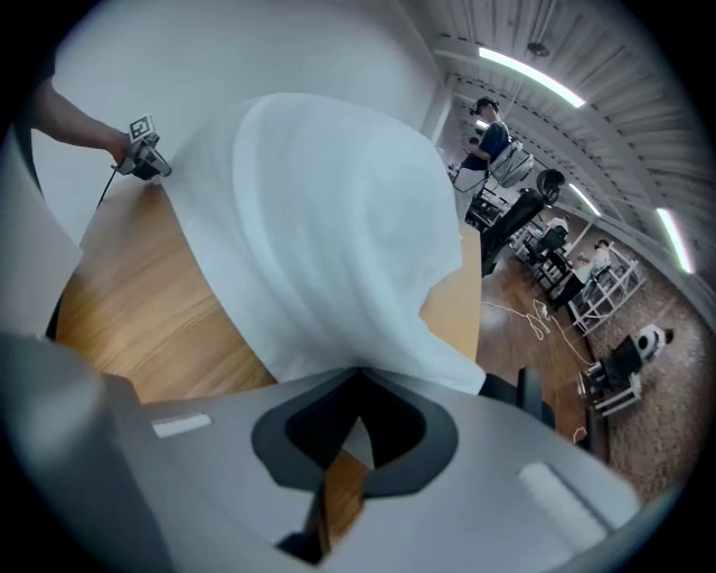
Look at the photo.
Estimate the camera's range to point (x=484, y=259). (in cm) Return JSON.
Answer: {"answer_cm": 98}
Tell me how far it is between point (x=514, y=271) and point (x=484, y=259). (in cm) Return JSON.
Answer: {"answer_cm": 271}
Verify: point (x=484, y=330) has smaller depth from the camera than point (x=514, y=271). Return JSON.
Answer: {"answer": true}
